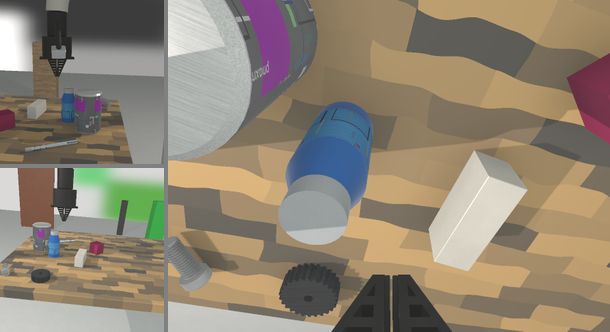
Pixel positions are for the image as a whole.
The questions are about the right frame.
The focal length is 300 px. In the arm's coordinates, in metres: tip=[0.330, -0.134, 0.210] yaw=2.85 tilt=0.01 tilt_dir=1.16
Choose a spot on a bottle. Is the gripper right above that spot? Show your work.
Bottle: at (327, 174)
Going straight down, the gripper lands at: (390, 123)
Error right in the picture ≈ -0.029 m
Error up in the picture ≈ 0.009 m, ignoring height (the point only appears below the landing spot because of the viewpoint)
Picture right, in the arm's axes = (cos(yaw), sin(yaw)) = (cos(2.85), sin(2.85)) = (-0.958, 0.287)
Picture up, in the arm's axes = (-sin(yaw), cos(yaw)) = (-0.287, -0.958)
Move = error right × picture right + error up × picture up = -0.029 × (-0.958, 0.287) + 0.009 × (-0.287, -0.958) = (0.025, -0.017) m
New position = tip + move = (0.330, -0.134) + (0.025, -0.017) = (0.355, -0.151) m
Length of the move = √(0.025² + (-0.017)²) = 0.030 m
Lined up (within 0.02 m)? 0.030 ≥ 0.02, so no
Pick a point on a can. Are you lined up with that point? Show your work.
Can: at (231, 65)
Going straight down, the gripper lands at: (390, 123)
Error right in the picture ≈ -0.048 m
Error up in the picture ≈ 0.061 m
Picture right, in the arm's axes = (cos(yaw), sin(yaw)) = (cos(2.85), sin(2.85)) = (-0.958, 0.287)
Picture up, in the arm's axes = (-sin(yaw), cos(yaw)) = (-0.287, -0.958)
Move = error right × picture right + error up × picture up = -0.048 × (-0.958, 0.287) + 0.061 × (-0.287, -0.958) = (0.028, -0.072) m
New position = tip + move = (0.330, -0.134) + (0.028, -0.072) = (0.358, -0.206) m
Length of the move = √(0.028² + (-0.072)²) = 0.077 m
Lined up (within 0.02 m)? 0.077 ≥ 0.02, so no
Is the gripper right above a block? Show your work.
Block: at (475, 210)
Going straight down, the gripper lands at: (390, 123)
Error right in the picture ≈ 0.059 m
Error up in the picture ≈ -0.049 m
Picture right, in the arm's axes = (cos(yaw), sin(yaw)) = (cos(2.85), sin(2.85)) = (-0.958, 0.287)
Picture up, in the arm's axes = (-sin(yaw), cos(yaw)) = (-0.287, -0.958)
Move = error right × picture right + error up × picture up = 0.059 × (-0.958, 0.287) + (-0.049) × (-0.287, -0.958) = (-0.042, 0.064) m
New position = tip + move = (0.330, -0.134) + (-0.042, 0.064) = (0.288, -0.070) m
Length of the move = √((-0.042)² + 0.064²) = 0.077 m
Lined up (within 0.02 m)? 0.077 ≥ 0.02, so no
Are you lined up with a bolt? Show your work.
Bolt: at (187, 266)
Going straight down, the gripper lands at: (390, 123)
Error right in the picture ≈ -0.180 m
Error up in the picture ≈ -0.127 m
Picture right, in the arm's axes = (cos(yaw), sin(yaw)) = (cos(2.85), sin(2.85)) = (-0.958, 0.287)
Picture up, in the arm's axes = (-sin(yaw), cos(yaw)) = (-0.287, -0.958)
Move = error right × picture right + error up × picture up = -0.180 × (-0.958, 0.287) + (-0.127) × (-0.287, -0.958) = (0.209, 0.070) m
New position = tip + move = (0.330, -0.134) + (0.209, 0.070) = (0.539, -0.064) m
Length of the move = √(0.209² + 0.070²) = 0.220 m
Lined up (within 0.02 m)? 0.220 ≥ 0.02, so no
